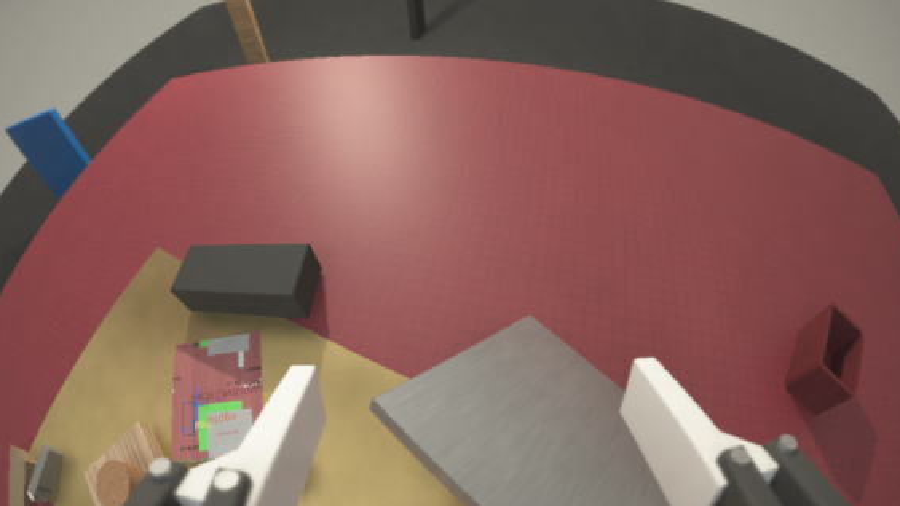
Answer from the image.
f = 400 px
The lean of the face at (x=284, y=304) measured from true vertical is 1 degree.
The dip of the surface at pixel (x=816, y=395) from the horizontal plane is 90 degrees.
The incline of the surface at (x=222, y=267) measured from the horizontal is 0 degrees.
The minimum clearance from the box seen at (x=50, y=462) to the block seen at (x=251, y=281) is 219 mm.
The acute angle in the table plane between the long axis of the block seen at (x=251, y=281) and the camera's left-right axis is 4 degrees.
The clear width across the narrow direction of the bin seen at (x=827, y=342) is 46 mm.
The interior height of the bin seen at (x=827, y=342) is 46 mm.
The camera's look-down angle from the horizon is 53 degrees.
